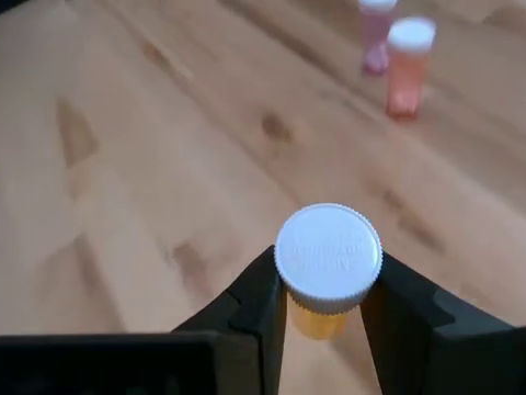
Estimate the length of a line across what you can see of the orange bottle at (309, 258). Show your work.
Real span ≈ 2.5 cm
Edge pixels: (277, 237), (364, 295)
Span in the image = √((364 - 277)² + (295 - 237)²) = 105 px
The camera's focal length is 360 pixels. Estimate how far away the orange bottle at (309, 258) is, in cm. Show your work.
Depth = focal length · real span / span in the image = 360 · 2.5 / 105 = 8.6 cm
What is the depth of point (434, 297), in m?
0.071
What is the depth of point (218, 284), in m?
0.212
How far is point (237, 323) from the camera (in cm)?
6.1
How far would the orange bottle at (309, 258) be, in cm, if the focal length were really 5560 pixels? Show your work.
Depth = focal length · real span / span in the image = 5560 · 2.5 / 105 = 132.4 cm
